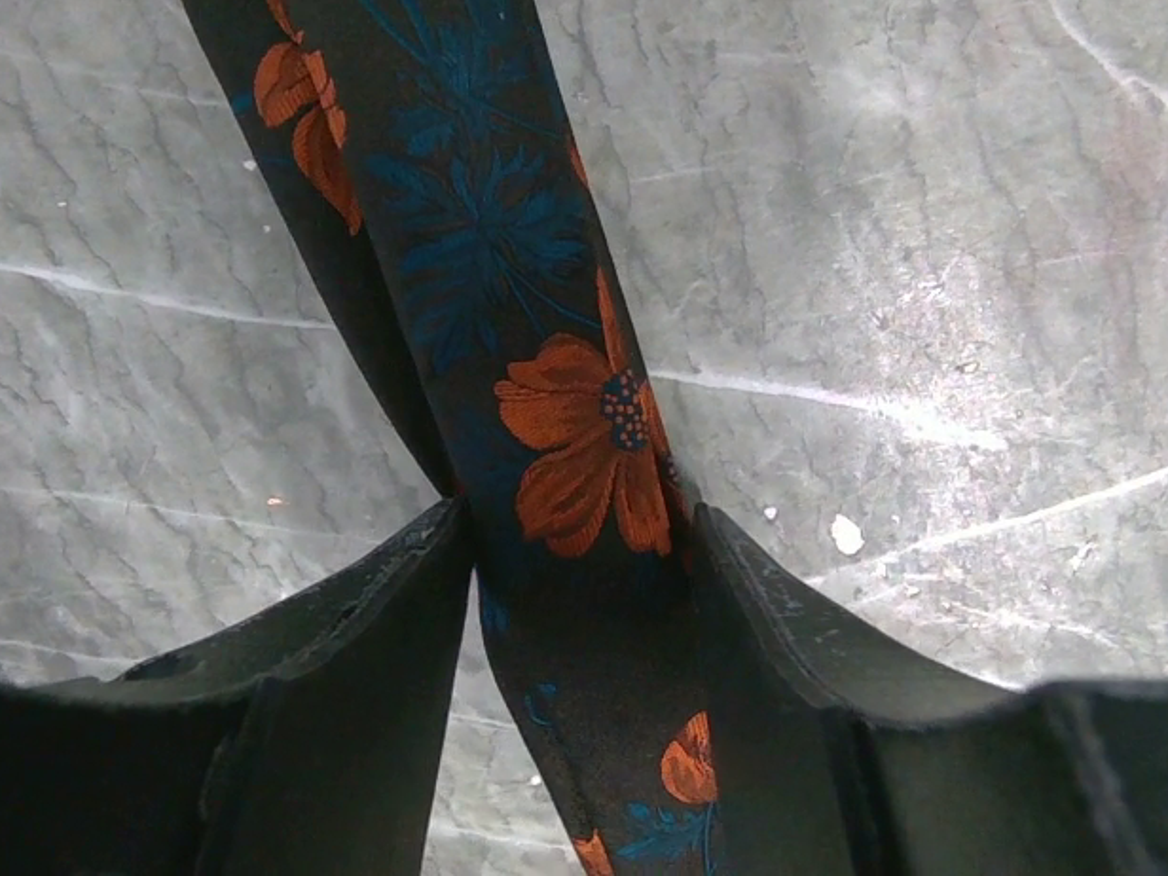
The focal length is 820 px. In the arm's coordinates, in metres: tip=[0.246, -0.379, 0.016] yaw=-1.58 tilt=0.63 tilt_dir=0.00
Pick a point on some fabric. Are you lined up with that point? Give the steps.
Fabric: at (378, 61)
Where the gripper would land if lowered vertically: (580, 522)
Gap right in the image ≈ -0.029 m
Gap up in the image ≈ 0.076 m
Image right, in the arm's axes = (cos(yaw), sin(yaw)) = (cos(-1.58), sin(-1.58)) = (-0.009, -1.000)
Image up, in the arm's axes = (-sin(yaw), cos(yaw)) = (1.000, -0.009)
Move = gap right × image right + gap up × image up = -0.029 × (-0.009, -1.000) + 0.076 × (1.000, -0.009) = (0.076, 0.028) m
Target = tip + move = (0.246, -0.379) + (0.076, 0.028) = (0.322, -0.351) m
Length of the move = √(0.076² + 0.028²) = 0.081 m
Lined up (within 0.02 m)? 0.081 ≥ 0.02, so no
